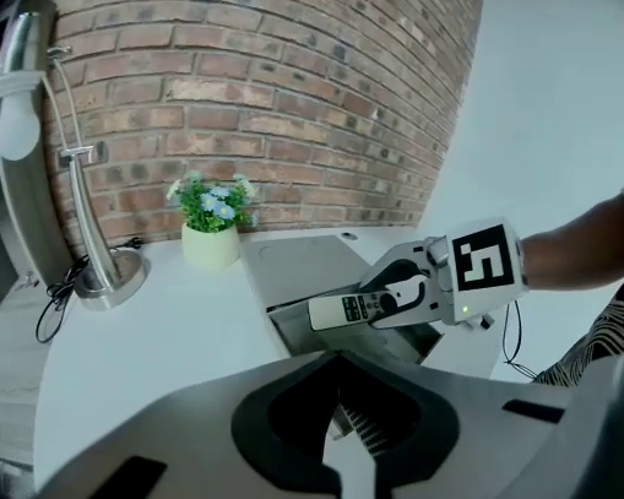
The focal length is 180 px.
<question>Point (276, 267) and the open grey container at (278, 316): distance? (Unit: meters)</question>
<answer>~0.094 meters</answer>
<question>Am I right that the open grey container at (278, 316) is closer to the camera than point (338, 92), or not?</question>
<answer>Yes</answer>
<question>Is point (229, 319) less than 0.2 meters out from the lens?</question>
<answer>No</answer>
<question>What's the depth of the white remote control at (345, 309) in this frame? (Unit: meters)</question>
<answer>About 0.238 meters.</answer>
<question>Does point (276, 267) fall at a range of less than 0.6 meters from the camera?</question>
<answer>Yes</answer>
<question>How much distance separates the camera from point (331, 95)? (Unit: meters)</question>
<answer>Depth: 0.419 meters.</answer>
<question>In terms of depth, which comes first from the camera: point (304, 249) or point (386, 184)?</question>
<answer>point (304, 249)</answer>
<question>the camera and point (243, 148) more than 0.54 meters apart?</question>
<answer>No</answer>
